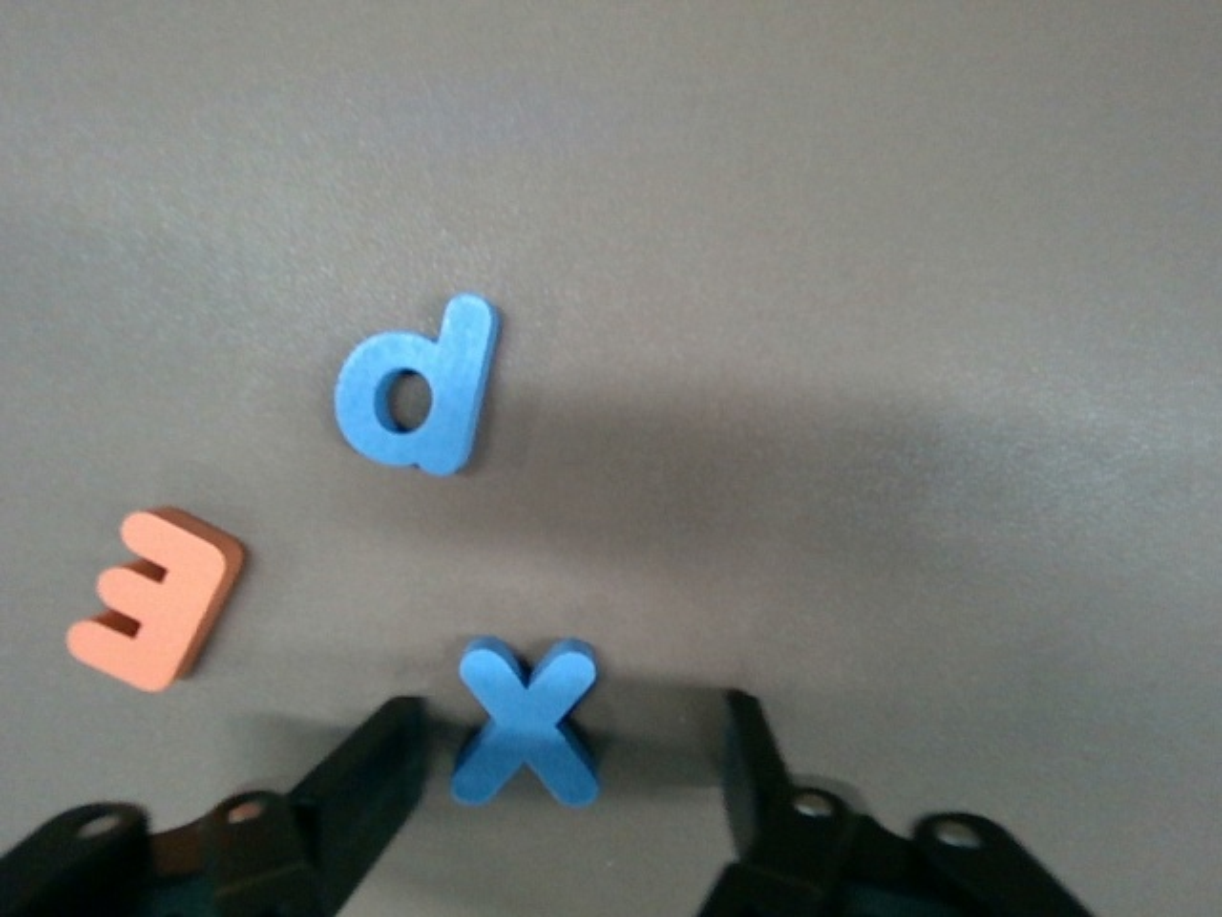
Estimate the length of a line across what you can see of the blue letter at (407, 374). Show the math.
Real span ~ 2.6 cm
Opposite edges: (345, 361), (483, 391)
Apparent span = sqrt((483 - 345)**2 + (391 - 361)**2) = 141 px
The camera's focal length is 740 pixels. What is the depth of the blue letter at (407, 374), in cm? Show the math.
Distance = focal length * real span / apparent span = 740 * 2.6 / 141 = 13.6 cm
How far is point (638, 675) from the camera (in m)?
0.150
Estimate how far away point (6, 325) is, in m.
0.136
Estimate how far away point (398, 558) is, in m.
0.145
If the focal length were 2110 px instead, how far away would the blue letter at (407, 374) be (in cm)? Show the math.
Distance = focal length * real span / apparent span = 2110 * 2.6 / 141 = 38.9 cm
